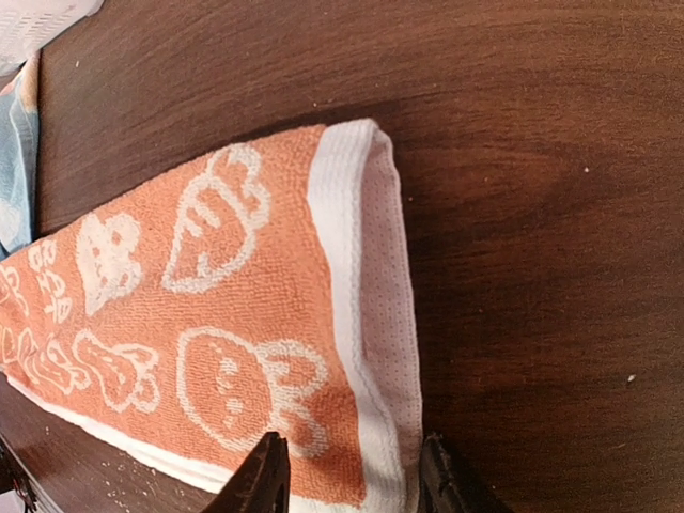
What distance is the orange towel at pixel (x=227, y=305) from the robot's fingertips (inches)?
2.2

